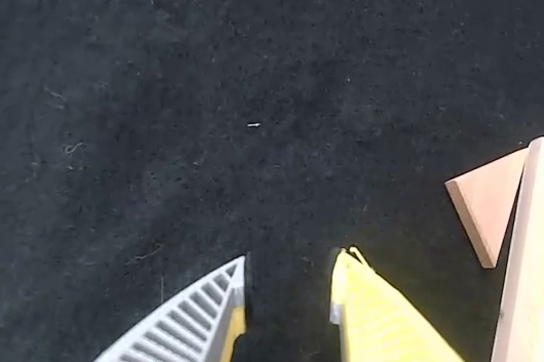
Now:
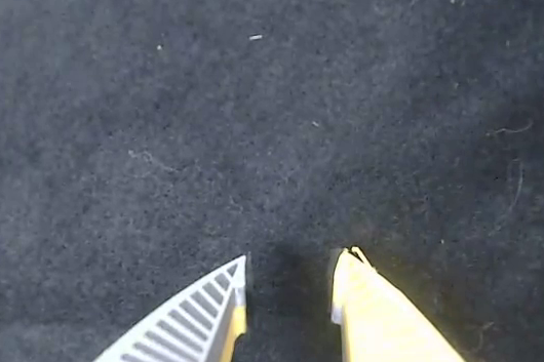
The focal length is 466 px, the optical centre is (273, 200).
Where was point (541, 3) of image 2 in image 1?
[151, 156]
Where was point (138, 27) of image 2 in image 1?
out of view
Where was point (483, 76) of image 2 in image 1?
[118, 219]
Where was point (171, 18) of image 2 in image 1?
out of view
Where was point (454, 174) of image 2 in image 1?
[111, 304]
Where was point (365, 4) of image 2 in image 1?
[3, 183]
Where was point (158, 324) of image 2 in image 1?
on the gripper
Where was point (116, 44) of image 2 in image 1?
out of view
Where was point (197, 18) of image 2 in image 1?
out of view
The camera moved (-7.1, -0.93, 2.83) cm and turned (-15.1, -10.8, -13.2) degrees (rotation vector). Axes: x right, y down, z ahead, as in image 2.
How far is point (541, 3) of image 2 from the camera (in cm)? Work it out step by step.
Match in image 1: (151, 156)
Lens distortion: small
Corrected for the turn = (151, 156) rotated by (15.1, 10.8, 13.2) degrees = (264, 12)
Shift in x = 264 - 541 = -277 px
Pixels from centre = 264 - 273 = -9 px
Depth = (focal length * move right - pixels from centre * move ahead) / shift = (466 * (-7.1) - (-9) * 2.83) / (-277) = (-3308.6 - (-25.47)) / (-277) = -3283.13 / (-277) = 11.9 cm
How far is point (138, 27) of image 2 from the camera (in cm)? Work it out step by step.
Match in image 1: out of view, so can't triangulate
Estimated depth ~ 12.7 cm
